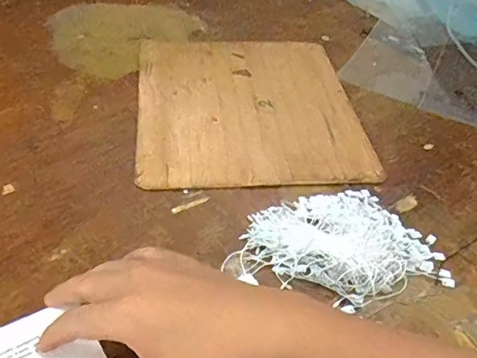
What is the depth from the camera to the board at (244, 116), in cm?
58.5
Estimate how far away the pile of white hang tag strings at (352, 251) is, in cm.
42.1
